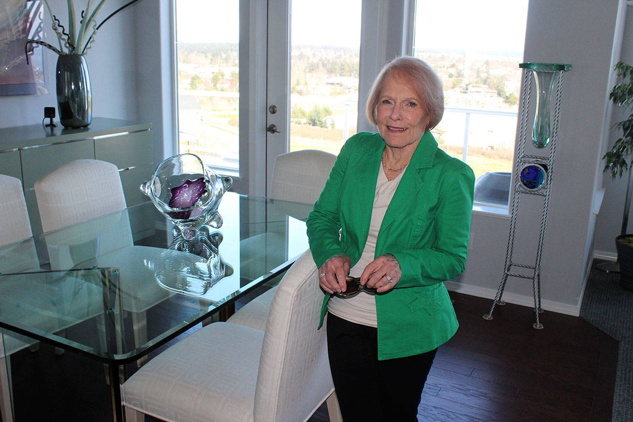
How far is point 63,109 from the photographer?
3609 mm

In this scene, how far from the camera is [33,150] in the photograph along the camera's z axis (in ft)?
10.6

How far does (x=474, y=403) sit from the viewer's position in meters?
2.47

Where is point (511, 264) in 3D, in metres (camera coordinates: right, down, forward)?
(1.14, 0.32, 3.33)

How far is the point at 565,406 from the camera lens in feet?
8.07

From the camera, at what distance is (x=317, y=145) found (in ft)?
13.5

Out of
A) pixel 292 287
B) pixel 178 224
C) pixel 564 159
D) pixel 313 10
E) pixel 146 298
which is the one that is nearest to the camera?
pixel 292 287

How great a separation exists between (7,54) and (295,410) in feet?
10.2

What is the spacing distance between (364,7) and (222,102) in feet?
4.29

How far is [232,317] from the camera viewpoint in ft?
7.45

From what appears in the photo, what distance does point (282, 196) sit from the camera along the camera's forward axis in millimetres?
3086

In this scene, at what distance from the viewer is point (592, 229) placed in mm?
3818

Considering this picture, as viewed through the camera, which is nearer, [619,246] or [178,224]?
[178,224]

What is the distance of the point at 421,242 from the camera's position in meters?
1.52

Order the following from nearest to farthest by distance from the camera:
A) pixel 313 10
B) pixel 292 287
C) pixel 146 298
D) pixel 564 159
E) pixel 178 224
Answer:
pixel 292 287
pixel 146 298
pixel 178 224
pixel 564 159
pixel 313 10

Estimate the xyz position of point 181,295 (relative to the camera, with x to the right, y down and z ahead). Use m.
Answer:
(-0.42, 0.27, 1.78)

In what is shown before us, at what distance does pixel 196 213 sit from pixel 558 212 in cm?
216

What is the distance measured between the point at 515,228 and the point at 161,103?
9.26 ft

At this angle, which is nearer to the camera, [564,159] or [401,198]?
[401,198]

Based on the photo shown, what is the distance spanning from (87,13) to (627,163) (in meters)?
3.97

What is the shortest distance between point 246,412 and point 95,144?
2596mm

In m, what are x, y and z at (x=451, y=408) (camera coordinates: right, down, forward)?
(0.58, 0.85, 2.43)

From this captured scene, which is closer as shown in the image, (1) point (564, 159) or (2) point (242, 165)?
(1) point (564, 159)
